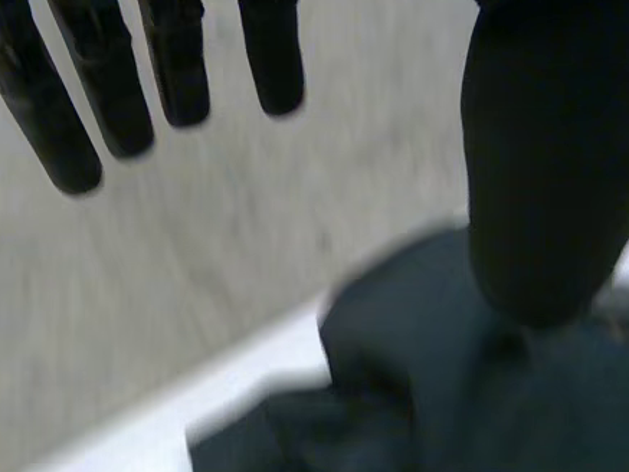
- Can you tell how far pixel column 310, row 348 is from the camera? [mm]
- approximately 621 millimeters
- Check whether the distance from the camera to pixel column 277, row 167 exceeds 1000 millimeters.
- no
- Estimate the distance that separates pixel column 399, row 33 and pixel column 36, row 419. [mm]
- approximately 753 millimeters
